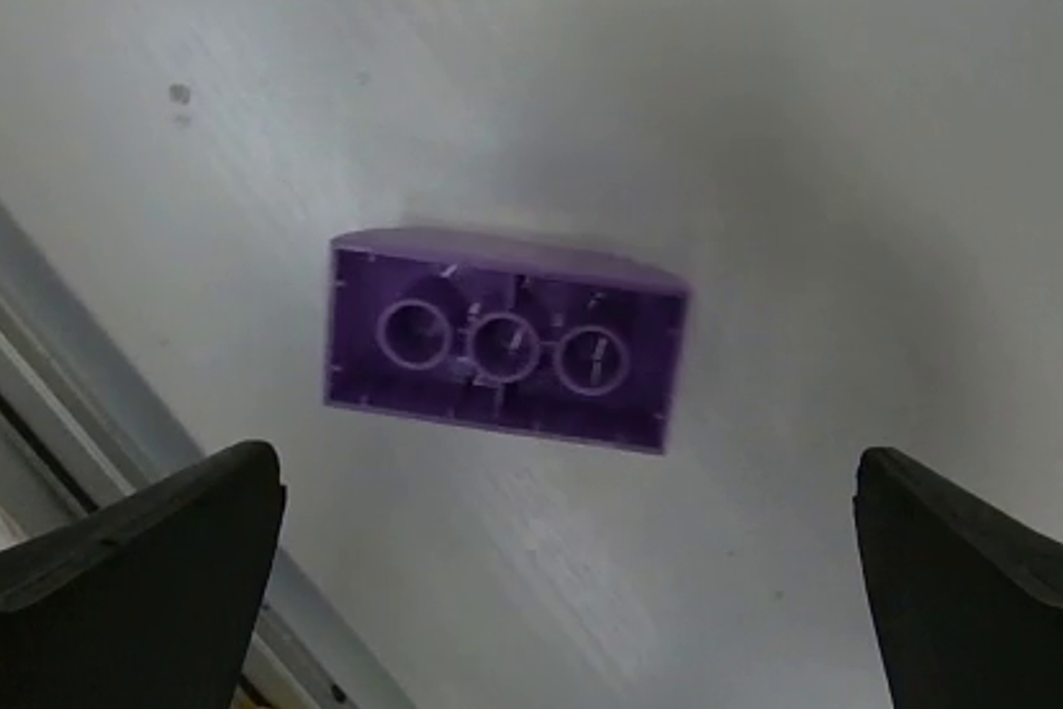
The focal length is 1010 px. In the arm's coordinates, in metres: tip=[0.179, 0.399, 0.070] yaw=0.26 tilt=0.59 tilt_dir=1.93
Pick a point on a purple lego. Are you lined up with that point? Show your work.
Purple lego: at (468, 330)
Going straight down, the gripper lands at: (584, 392)
Gap right in the picture ≈ -0.021 m
Gap up in the picture ≈ 0.011 m
Picture right, in the arm's axes = (cos(yaw), sin(yaw)) = (cos(0.26), sin(0.26)) = (0.966, 0.257)
Picture up, in the arm's axes = (-sin(yaw), cos(yaw)) = (-0.257, 0.966)
Move = gap right × picture right + gap up × picture up = -0.021 × (0.966, 0.257) + 0.011 × (-0.257, 0.966) = (-0.023, 0.005) m
Goal = tip + move = (0.179, 0.399) + (-0.023, 0.005) = (0.156, 0.404) m
Distance to move = √((-0.023)² + 0.005²) = 0.024 m
Lined up (within 0.02 m)? 0.024 ≥ 0.02, so no
